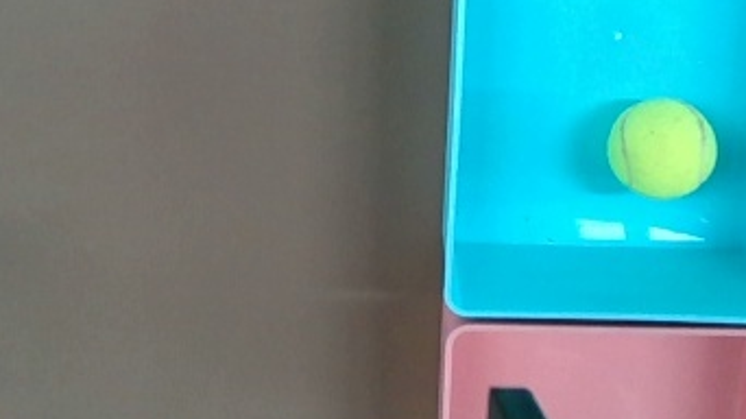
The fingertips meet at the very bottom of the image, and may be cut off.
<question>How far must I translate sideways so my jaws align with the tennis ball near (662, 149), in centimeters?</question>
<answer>right 23.9</answer>
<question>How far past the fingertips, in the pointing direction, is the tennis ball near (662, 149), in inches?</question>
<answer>14.2</answer>
